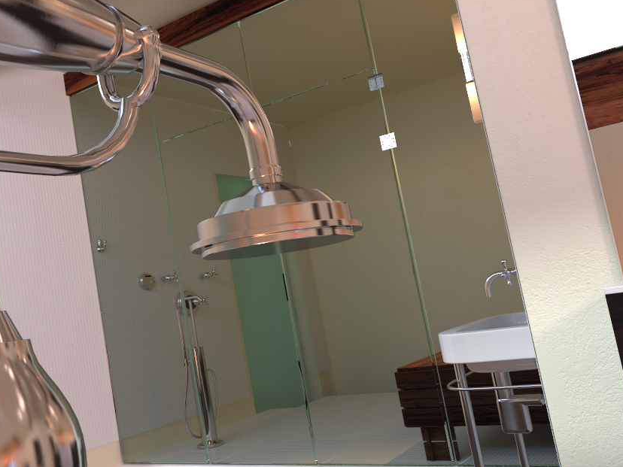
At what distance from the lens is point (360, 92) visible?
3.05 metres

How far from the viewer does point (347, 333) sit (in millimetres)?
3068

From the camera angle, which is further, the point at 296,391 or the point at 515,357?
the point at 296,391

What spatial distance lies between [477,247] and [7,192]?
2.51 meters

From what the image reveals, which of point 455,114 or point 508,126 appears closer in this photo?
point 508,126

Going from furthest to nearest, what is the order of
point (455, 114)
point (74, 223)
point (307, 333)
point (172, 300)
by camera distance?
point (74, 223), point (172, 300), point (307, 333), point (455, 114)

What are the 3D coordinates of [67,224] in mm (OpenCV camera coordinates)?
(-1432, -53, 3897)

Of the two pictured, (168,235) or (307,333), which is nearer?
(307,333)

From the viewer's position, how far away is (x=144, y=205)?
3766mm

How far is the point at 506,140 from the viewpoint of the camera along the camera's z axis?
1641 millimetres

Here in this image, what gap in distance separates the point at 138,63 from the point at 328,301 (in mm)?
2925

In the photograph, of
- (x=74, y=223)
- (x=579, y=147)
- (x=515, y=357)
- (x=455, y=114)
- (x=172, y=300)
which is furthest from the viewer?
(x=74, y=223)

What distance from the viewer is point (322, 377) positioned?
3150mm

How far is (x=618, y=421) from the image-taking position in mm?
1511

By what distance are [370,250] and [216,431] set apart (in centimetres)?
134

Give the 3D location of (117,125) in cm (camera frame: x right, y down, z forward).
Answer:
(-6, -4, 22)

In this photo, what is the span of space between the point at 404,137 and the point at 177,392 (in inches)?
73.5

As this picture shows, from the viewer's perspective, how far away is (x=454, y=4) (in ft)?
9.29

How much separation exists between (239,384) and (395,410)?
2.86 ft

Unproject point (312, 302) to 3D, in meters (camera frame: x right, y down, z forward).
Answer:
(0.01, 0.33, 3.17)

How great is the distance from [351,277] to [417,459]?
2.78 ft

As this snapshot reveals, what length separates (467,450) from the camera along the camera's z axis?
2.79 meters

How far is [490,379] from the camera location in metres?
2.72
